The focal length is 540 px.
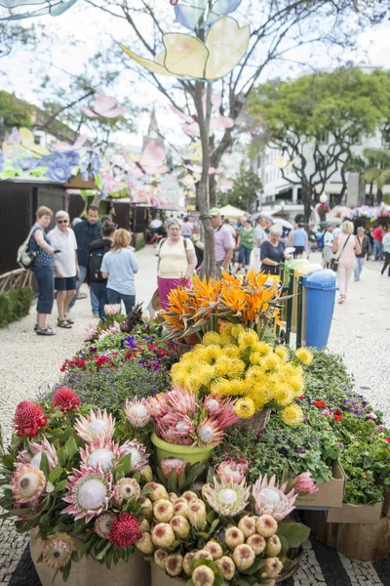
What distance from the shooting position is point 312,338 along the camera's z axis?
5223mm

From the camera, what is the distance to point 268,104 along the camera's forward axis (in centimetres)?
3619

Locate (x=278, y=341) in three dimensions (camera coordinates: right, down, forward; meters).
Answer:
(0.66, 0.38, 4.33)

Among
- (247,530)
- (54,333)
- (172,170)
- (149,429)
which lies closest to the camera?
(247,530)

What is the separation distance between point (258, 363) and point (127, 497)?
94 cm

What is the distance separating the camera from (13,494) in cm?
227

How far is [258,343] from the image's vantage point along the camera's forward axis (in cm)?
285

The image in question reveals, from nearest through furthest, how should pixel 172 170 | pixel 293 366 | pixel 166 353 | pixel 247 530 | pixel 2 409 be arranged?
pixel 247 530 → pixel 293 366 → pixel 166 353 → pixel 2 409 → pixel 172 170

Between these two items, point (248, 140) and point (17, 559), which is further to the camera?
point (248, 140)

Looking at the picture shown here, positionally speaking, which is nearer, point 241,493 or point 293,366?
point 241,493

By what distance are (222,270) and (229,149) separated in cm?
1693

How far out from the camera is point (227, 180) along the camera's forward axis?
21016mm

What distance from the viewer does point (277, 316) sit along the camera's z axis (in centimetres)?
331

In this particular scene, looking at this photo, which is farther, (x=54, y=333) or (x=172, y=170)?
(x=172, y=170)

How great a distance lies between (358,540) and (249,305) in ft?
4.47

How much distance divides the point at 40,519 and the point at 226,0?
360 centimetres

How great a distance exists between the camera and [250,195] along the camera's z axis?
227 ft

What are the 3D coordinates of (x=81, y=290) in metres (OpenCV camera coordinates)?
(-2.65, -0.06, 12.68)

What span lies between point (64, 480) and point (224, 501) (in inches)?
26.1

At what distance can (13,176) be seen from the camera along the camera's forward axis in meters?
10.5

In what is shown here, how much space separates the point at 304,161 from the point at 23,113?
20650mm

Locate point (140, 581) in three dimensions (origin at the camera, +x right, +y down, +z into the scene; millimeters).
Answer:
(-235, 1251, 2359)

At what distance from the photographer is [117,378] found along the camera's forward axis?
3.54m
